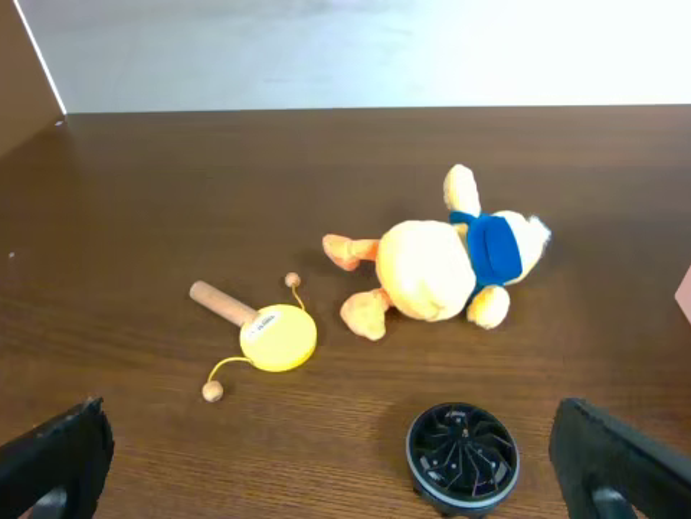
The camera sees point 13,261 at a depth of 0.41 m.
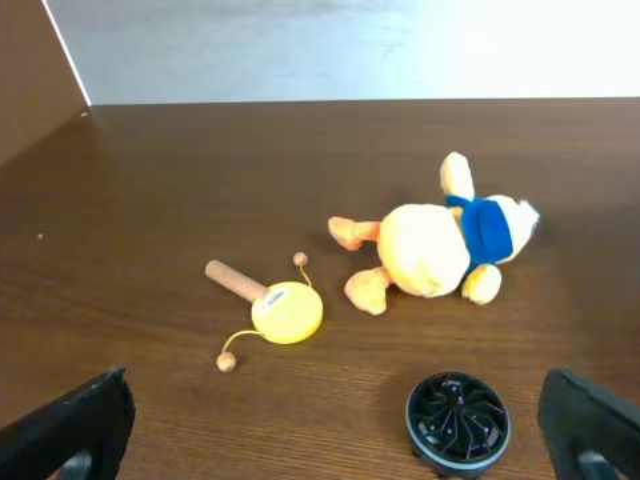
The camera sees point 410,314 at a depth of 0.30 m.
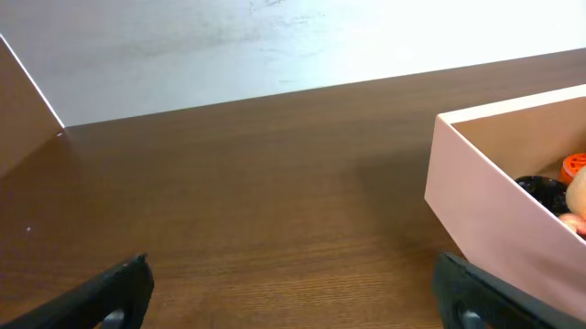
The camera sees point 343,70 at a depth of 0.59 m.
